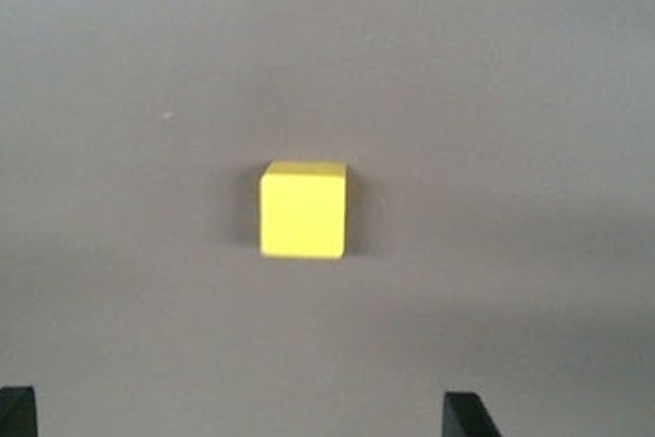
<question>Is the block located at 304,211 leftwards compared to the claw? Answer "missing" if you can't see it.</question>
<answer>No.</answer>
